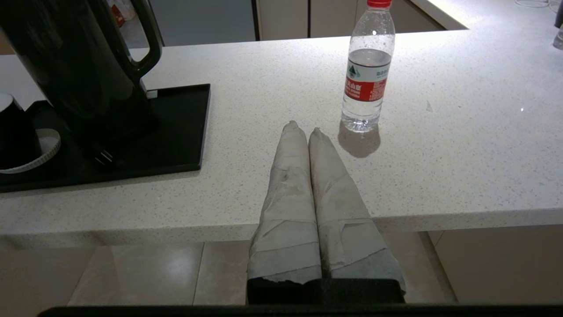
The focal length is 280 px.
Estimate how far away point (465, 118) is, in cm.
47.7
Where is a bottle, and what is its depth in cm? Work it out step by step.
Pixel: (368, 72)
Edge pixels: (346, 66), (388, 71)
Size in the image = √((388 − 346)² + (71 − 66)²) = 42 px
Physical size ≈ 5.9 cm
Depth = focal length × physical size / size in the image = 280 × 5.9 / 42 = 39.3 cm
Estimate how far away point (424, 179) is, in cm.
38.8
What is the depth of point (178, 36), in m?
1.74
